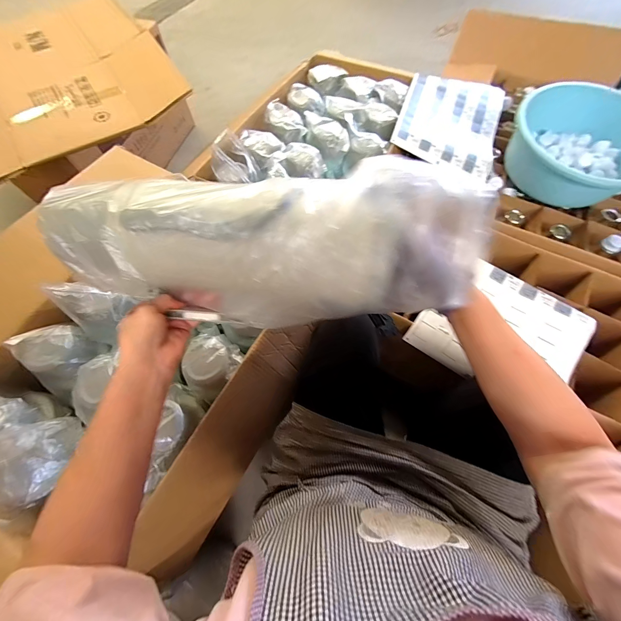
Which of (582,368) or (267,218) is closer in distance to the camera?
(267,218)

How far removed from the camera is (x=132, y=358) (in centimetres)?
28.1

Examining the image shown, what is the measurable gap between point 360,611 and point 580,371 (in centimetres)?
70.9

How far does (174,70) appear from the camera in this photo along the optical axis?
32.97 inches

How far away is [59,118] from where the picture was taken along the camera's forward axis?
2.629ft

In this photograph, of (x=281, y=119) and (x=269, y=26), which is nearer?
(x=281, y=119)

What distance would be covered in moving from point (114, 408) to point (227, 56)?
6.928 feet

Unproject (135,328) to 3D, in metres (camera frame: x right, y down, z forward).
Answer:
(-0.188, 0.019, 0.290)

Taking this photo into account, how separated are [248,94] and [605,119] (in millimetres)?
1812

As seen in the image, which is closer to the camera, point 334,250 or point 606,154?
point 334,250

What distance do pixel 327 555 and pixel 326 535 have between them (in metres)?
0.025

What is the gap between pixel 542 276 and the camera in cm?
69.1

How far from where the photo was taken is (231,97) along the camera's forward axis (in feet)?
5.631

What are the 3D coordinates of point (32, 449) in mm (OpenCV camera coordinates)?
(-459, 230, 448)

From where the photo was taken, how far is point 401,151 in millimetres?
774

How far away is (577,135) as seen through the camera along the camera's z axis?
0.766 metres

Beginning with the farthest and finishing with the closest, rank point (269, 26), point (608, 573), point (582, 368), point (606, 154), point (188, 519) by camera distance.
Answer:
point (269, 26)
point (606, 154)
point (582, 368)
point (188, 519)
point (608, 573)

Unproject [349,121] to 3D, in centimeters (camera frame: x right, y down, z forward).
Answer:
(11.4, -56.1, 80.3)

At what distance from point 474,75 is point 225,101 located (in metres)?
1.418

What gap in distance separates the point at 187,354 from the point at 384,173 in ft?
1.541

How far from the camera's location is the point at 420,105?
844 mm

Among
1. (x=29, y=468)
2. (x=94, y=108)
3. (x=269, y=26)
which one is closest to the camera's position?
(x=29, y=468)

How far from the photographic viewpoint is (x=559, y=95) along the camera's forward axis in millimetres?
773
